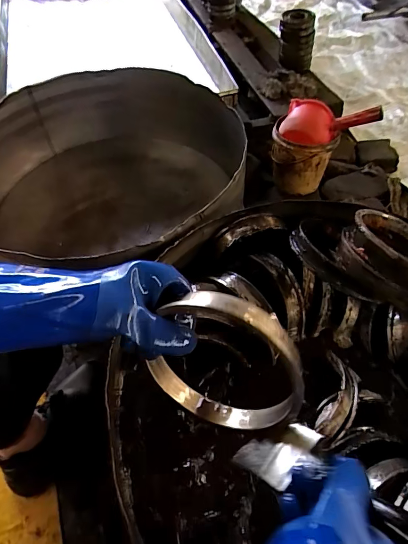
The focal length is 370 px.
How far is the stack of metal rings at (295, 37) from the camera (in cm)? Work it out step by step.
Edge pixels: (298, 8), (297, 73)
True size ~ 22.4 cm
Size in the image = sqrt((298 - 297)**2 + (73 - 8)**2) = 65 px
Depth = focal length * true size / size in the image = 370 * 22.4 / 65 = 127.5 cm
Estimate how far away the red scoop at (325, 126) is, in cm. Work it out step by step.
Edge pixels: (287, 111), (381, 120)
True size ~ 24.2 cm
Size in the image = sqrt((381 - 287)**2 + (120 - 111)**2) = 94 px
Depth = focal length * true size / size in the image = 370 * 24.2 / 94 = 95.3 cm
